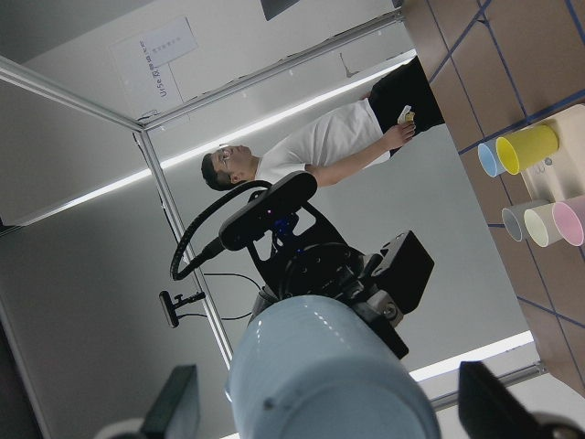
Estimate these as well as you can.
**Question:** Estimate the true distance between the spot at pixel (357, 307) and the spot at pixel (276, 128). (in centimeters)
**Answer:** 234.3 cm

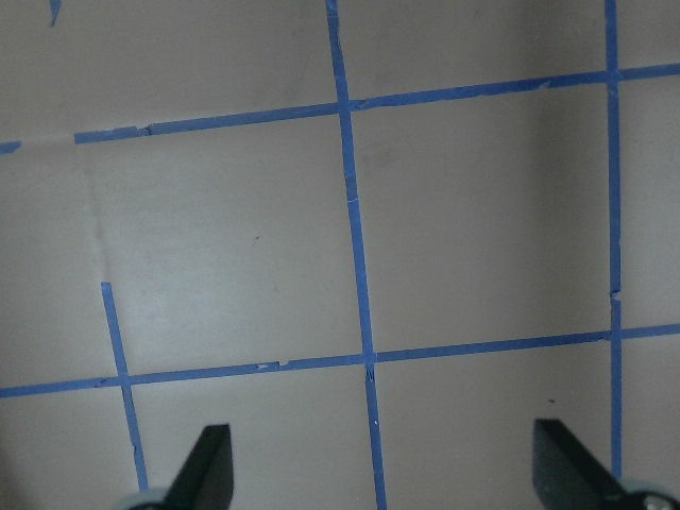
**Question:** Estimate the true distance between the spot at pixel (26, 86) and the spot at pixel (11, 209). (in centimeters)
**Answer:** 11.6 cm

